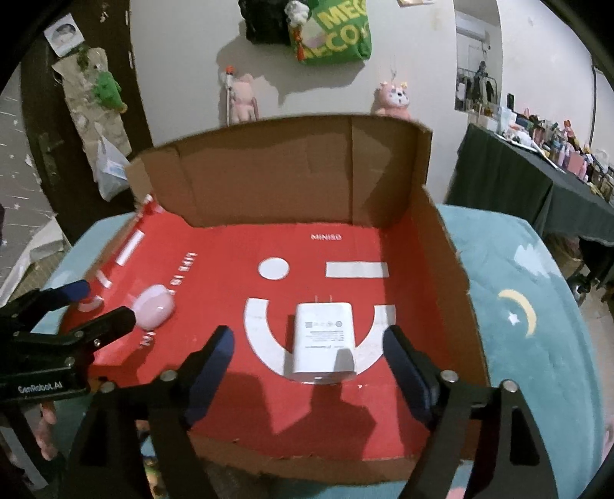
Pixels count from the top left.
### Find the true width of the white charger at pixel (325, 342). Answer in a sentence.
A grasp on the white charger at pixel (325, 342) requires a jaw opening of about 4.4 cm.

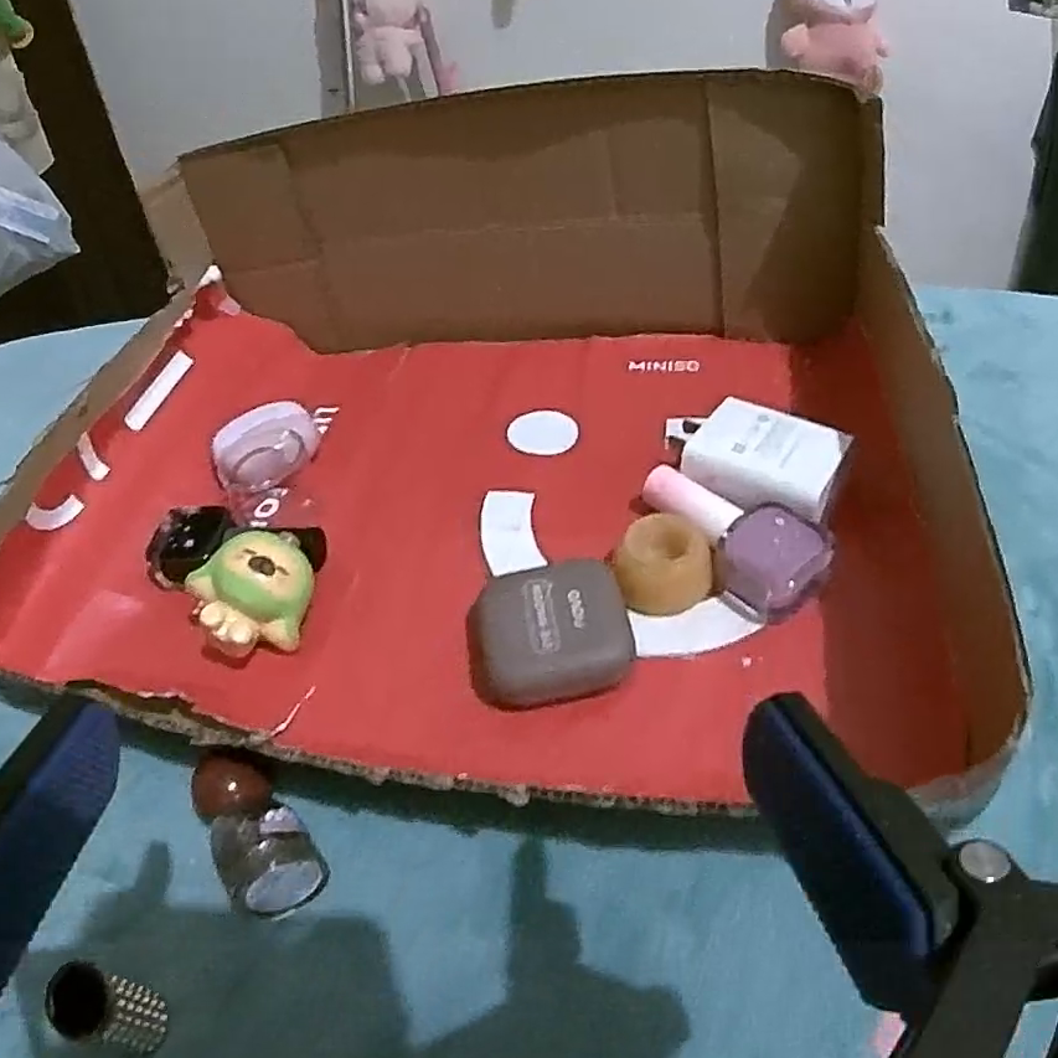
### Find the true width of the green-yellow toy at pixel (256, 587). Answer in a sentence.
A grasp on the green-yellow toy at pixel (256, 587) requires a jaw opening of about 4.3 cm.

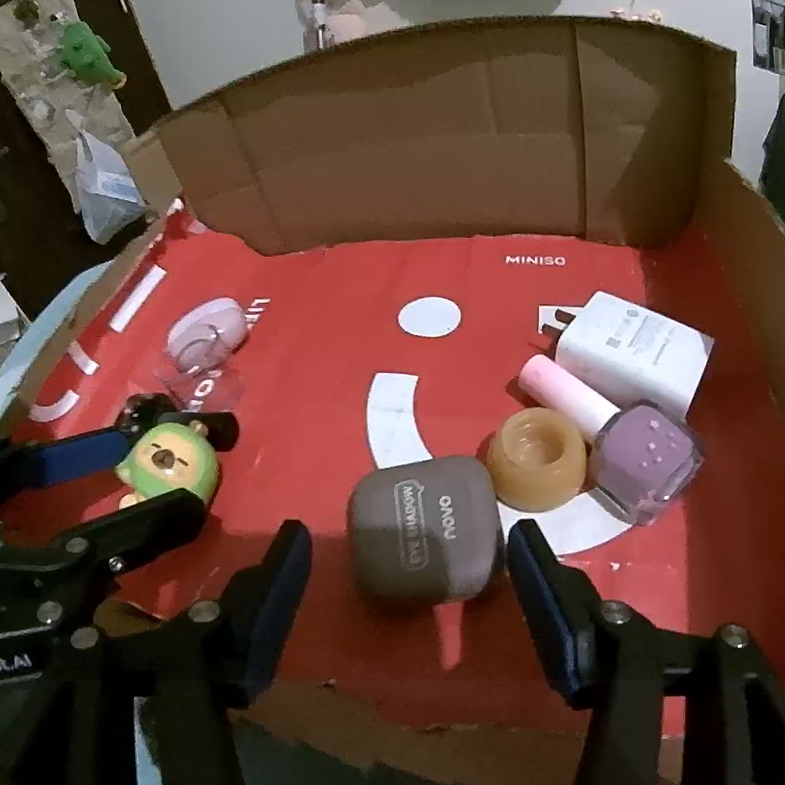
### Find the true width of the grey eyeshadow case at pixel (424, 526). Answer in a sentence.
A grasp on the grey eyeshadow case at pixel (424, 526) requires a jaw opening of about 4.8 cm.

